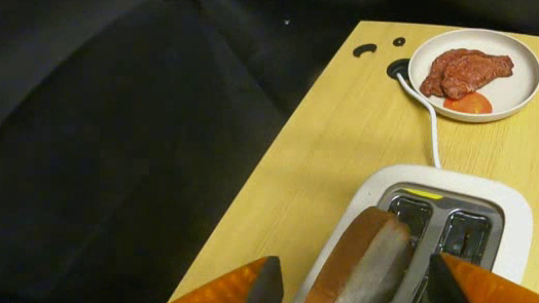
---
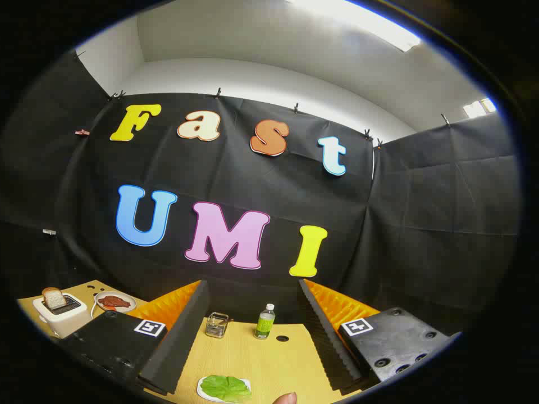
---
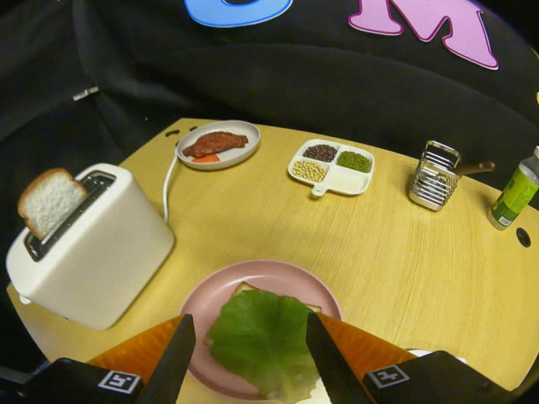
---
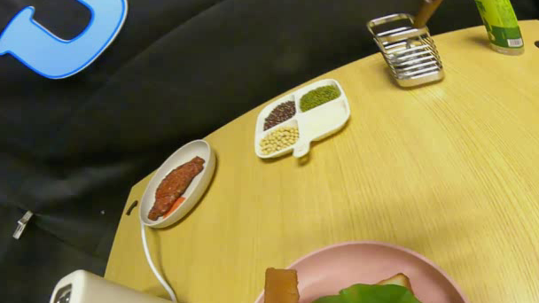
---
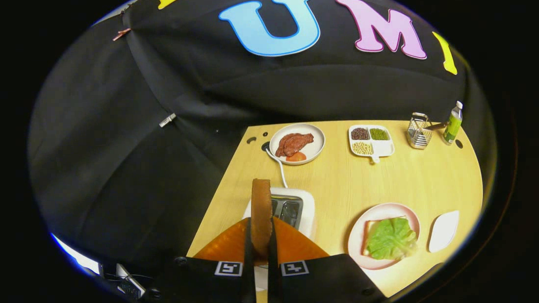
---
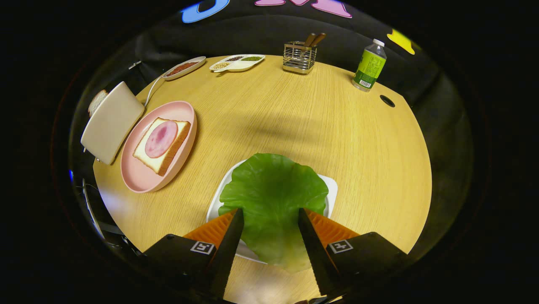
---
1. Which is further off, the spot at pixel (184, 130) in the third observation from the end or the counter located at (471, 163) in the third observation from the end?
The spot at pixel (184, 130) in the third observation from the end is further.
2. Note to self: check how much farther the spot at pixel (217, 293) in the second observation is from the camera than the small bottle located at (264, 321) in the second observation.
Something like 183 millimetres.
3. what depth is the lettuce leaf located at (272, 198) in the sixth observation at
About 151 millimetres from the camera.
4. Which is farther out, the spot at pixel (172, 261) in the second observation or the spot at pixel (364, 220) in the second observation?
It would be the spot at pixel (364, 220) in the second observation.
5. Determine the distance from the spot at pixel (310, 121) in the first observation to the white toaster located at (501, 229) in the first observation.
Around 393 millimetres, point to point.
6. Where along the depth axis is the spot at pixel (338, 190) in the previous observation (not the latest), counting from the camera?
414 millimetres, roughly.
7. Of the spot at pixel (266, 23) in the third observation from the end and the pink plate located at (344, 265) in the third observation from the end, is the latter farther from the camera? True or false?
False.
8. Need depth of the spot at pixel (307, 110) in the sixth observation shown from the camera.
I'd say 236 millimetres.
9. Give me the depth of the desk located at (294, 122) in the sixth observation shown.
Estimated at 224 millimetres.
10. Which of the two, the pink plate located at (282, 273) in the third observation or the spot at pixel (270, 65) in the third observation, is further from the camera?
The spot at pixel (270, 65) in the third observation is further.
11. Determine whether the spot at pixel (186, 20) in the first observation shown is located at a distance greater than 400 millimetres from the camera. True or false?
True.
